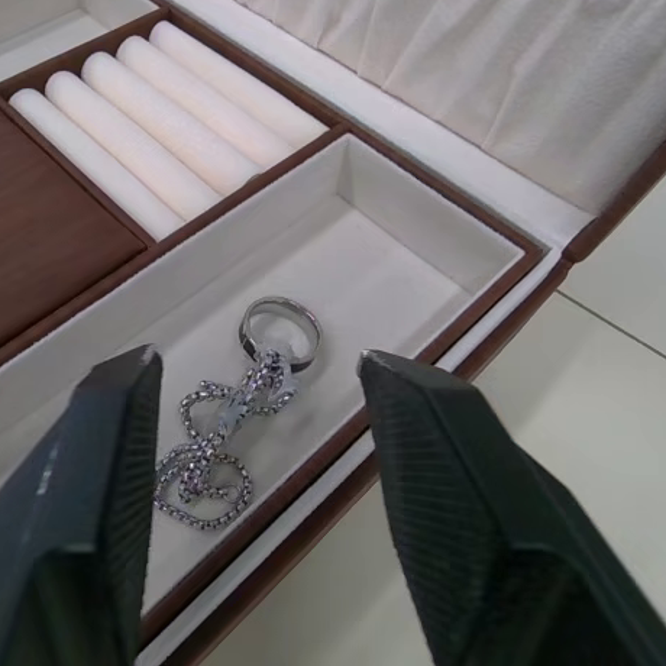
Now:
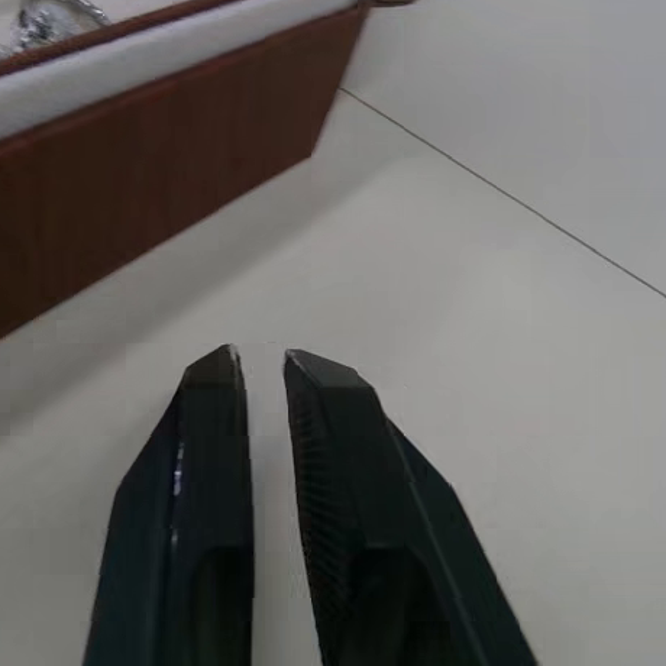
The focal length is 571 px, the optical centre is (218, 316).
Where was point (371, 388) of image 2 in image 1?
on the gripper
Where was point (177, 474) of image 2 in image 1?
on the gripper
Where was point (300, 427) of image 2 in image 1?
on the gripper
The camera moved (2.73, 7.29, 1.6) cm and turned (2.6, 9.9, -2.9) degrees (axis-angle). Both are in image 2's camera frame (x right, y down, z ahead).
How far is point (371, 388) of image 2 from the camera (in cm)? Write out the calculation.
Match in image 1: it moves with the camera, so can't triangulate
Depth ~ 7.7 cm
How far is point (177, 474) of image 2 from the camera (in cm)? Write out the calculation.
Match in image 1: it moves with the camera, so can't triangulate
Depth ~ 6.5 cm
